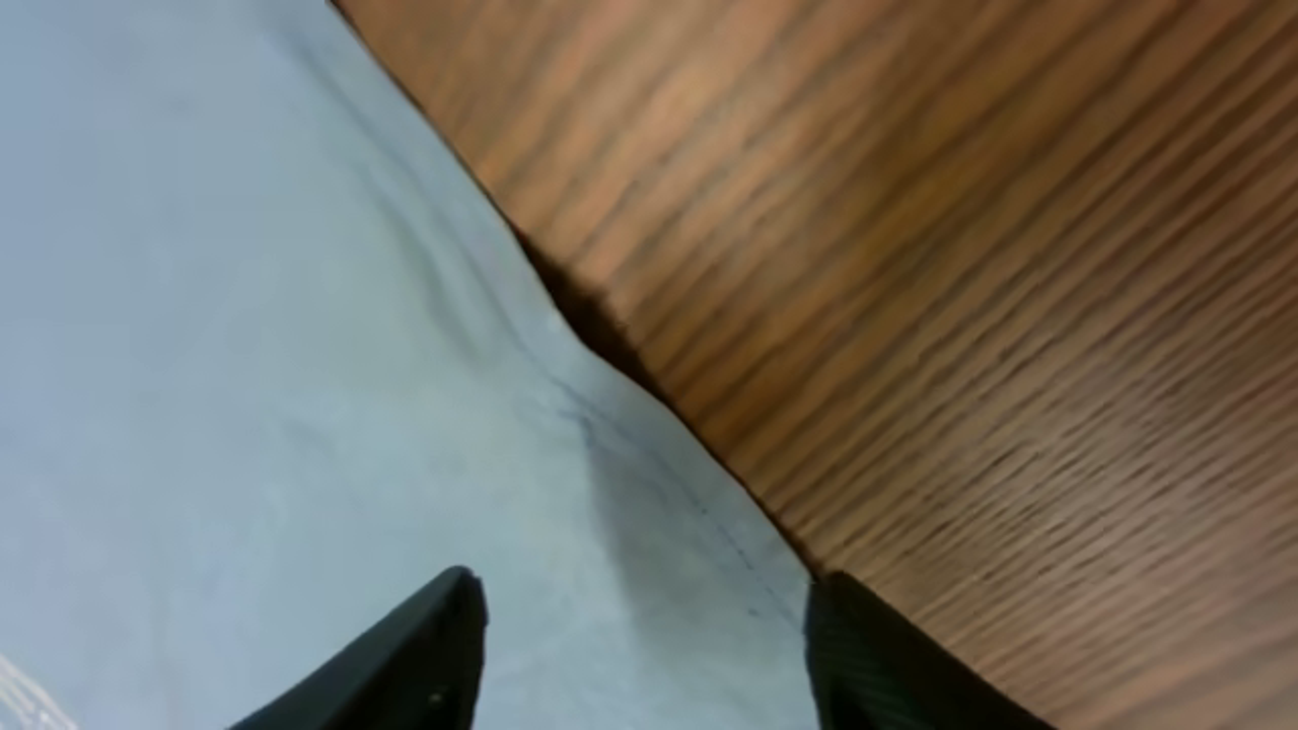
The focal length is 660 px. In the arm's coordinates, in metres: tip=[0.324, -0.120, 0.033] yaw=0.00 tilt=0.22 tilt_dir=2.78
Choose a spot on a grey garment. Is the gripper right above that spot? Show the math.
Grey garment: pixel (317, 416)
Spot straight below the gripper: (685, 469)
Error right in the picture ~ -0.085 m
Error up in the picture ~ 0.003 m
Picture right, in the arm's axes = (cos(yaw), sin(yaw)) = (cos(0.00), sin(0.00)) = (1.000, 0.000)
Picture up, in the arm's axes = (-sin(yaw), cos(yaw)) = (0.000, 1.000)
Move = error right * picture right + error up * picture up = -0.085 * (1.000, 0.000) + 0.003 * (0.000, 1.000) = (-0.085, 0.003) m
New position = tip + move = (0.324, -0.120) + (-0.085, 0.003) = (0.239, -0.117) m
Length of the move = sqrt((-0.085)**2 + 0.003**2) = 0.085 m
Lined up (within 0.02 m)? 0.085 >= 0.02, so no
